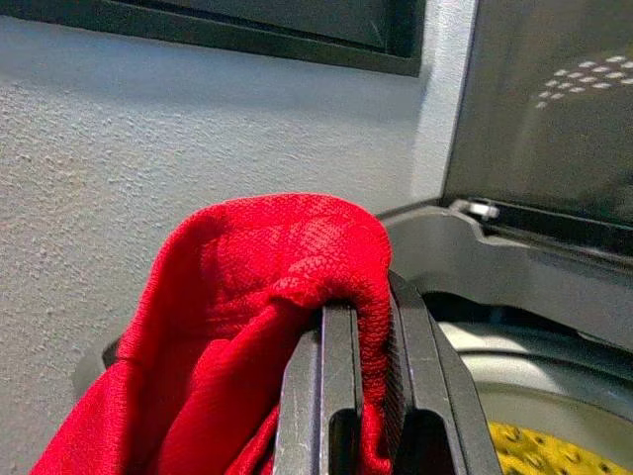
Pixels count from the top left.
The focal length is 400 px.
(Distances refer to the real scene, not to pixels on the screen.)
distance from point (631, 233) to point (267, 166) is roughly 13.7 inches
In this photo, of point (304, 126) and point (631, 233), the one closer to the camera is point (631, 233).
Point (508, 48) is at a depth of 14.8 inches.
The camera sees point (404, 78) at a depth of 22.6 inches.
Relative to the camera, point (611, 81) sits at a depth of 12.8 inches.
